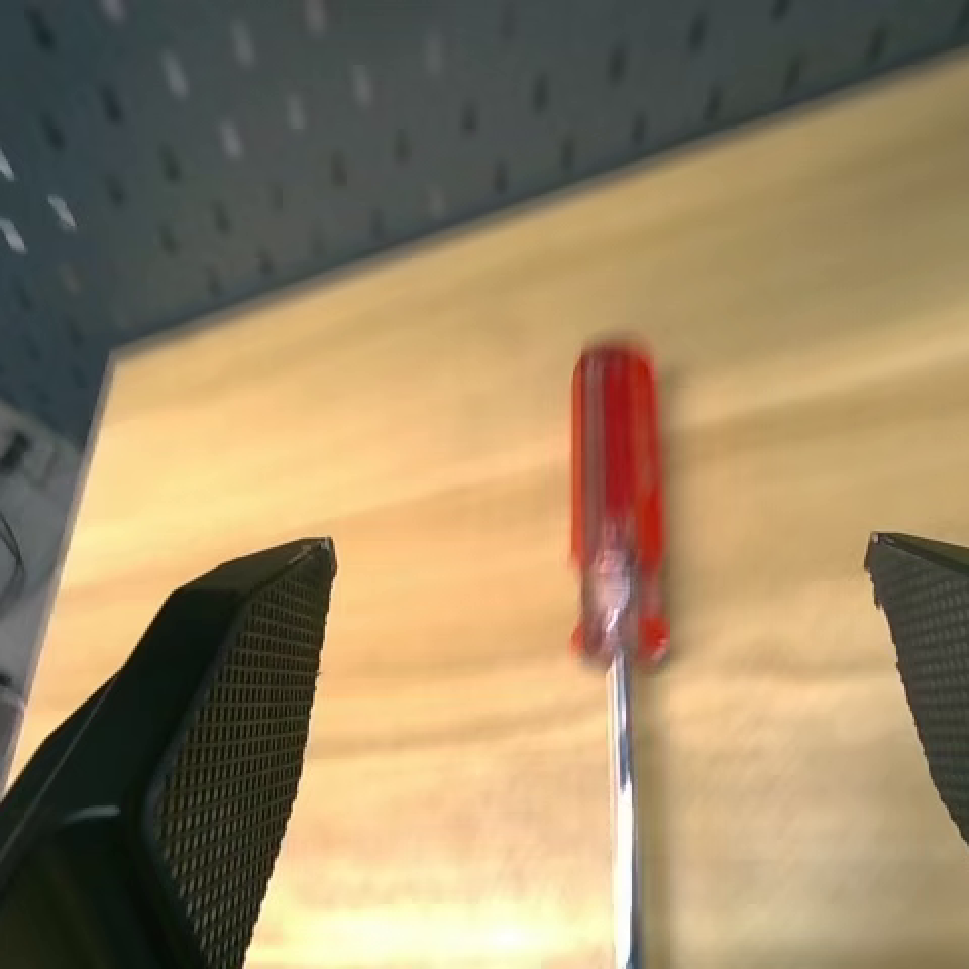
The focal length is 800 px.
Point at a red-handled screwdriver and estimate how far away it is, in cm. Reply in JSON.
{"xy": [618, 634], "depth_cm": 19.7}
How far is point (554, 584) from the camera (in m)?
0.22
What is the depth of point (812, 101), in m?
0.26
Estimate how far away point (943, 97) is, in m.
0.24
